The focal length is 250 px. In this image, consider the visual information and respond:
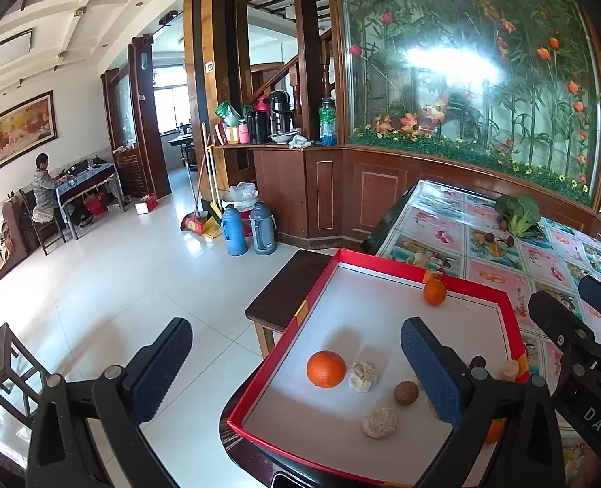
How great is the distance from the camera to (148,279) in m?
1.517

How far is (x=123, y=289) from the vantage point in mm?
1403

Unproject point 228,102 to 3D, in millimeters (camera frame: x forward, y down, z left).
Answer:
(1590, -1063, 530)

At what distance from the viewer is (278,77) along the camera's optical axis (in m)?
1.620

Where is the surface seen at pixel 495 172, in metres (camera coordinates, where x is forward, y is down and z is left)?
(1.012, -0.396, -1.063)

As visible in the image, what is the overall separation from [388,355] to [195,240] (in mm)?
1990

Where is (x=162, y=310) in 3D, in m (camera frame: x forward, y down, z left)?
(1.255, 0.387, 0.805)

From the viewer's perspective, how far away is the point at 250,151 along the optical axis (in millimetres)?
1979

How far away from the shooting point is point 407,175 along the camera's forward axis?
1.300 metres

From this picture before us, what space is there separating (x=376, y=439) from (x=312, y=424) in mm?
54

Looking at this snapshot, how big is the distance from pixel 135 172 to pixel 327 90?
3.100m

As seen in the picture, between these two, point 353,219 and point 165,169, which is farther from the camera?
point 165,169

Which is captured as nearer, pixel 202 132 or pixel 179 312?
pixel 179 312

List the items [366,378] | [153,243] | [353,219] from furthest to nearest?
[153,243]
[353,219]
[366,378]

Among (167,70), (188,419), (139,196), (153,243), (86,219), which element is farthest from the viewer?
(167,70)

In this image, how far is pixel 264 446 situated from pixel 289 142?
1.525 m

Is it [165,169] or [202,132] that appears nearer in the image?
[202,132]

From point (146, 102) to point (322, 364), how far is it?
3.630 m

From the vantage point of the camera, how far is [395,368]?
0.205m

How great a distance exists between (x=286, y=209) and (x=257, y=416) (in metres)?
1.572

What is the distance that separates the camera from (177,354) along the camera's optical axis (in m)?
0.081

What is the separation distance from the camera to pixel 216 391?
86.4 centimetres

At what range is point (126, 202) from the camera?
3.025m
